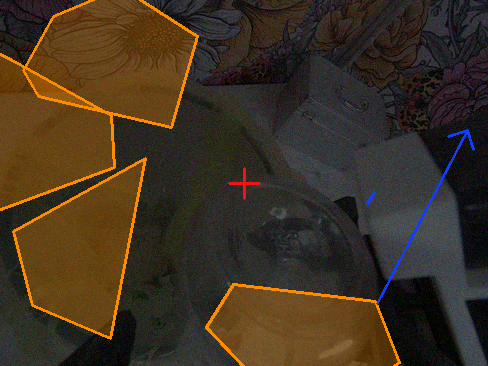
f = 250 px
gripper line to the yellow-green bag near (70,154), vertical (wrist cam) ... up: 1.4 centimetres
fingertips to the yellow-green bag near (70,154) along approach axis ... 13.7 centimetres
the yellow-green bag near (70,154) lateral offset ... left: 15.8 centimetres
